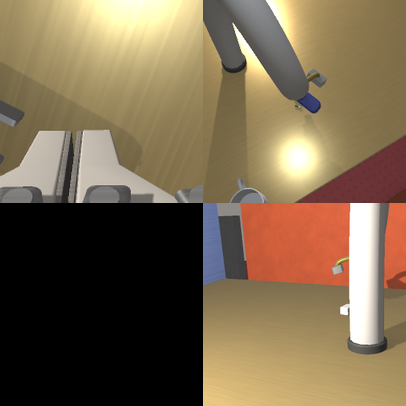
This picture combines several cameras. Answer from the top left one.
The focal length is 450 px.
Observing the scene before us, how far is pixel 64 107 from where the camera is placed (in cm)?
11.4

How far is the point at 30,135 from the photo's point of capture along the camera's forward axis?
11.8 cm

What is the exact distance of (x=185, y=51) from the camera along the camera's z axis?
10.6 cm

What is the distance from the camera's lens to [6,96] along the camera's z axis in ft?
0.38

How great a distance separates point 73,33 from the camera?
0.11m

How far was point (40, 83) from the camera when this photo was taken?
11.3 centimetres
